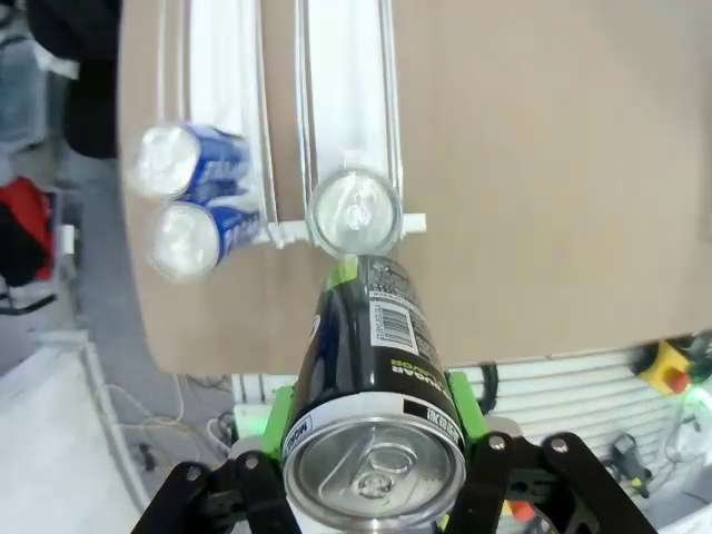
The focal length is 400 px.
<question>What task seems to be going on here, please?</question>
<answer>Placing cans onto white rails</answer>
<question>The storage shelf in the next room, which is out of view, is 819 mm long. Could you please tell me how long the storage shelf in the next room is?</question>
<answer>The storage shelf in the next room is 819 mm long.</answer>
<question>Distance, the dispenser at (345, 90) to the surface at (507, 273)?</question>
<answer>24.2 cm</answer>
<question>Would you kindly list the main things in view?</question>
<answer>Cans, white rails, brown tabletop, gripper, cables</answer>
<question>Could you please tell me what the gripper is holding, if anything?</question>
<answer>A black drink can</answer>
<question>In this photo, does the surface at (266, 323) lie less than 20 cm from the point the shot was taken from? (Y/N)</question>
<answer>N</answer>
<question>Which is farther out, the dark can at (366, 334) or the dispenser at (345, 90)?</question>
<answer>the dispenser</answer>
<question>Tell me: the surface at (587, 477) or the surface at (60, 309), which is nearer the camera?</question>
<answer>the surface at (587, 477)</answer>
